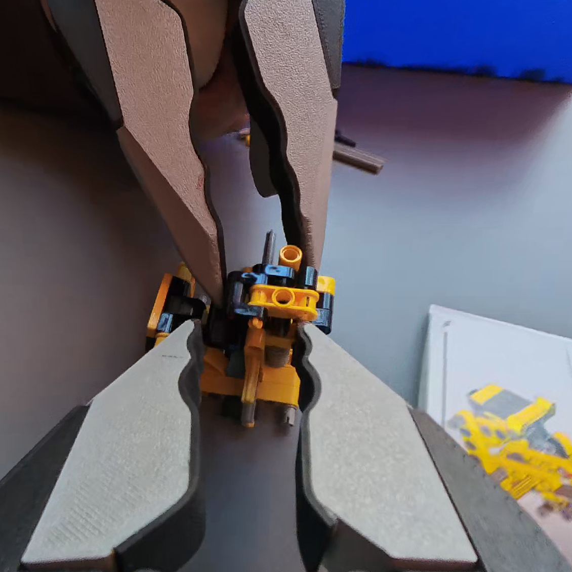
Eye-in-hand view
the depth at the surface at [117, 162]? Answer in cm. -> 25.3 cm
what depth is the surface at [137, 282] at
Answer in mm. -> 203 mm
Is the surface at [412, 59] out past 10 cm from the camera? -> yes
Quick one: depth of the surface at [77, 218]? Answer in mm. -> 226 mm
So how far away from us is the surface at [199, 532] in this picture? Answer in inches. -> 2.7 in
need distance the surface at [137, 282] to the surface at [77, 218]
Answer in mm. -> 58 mm
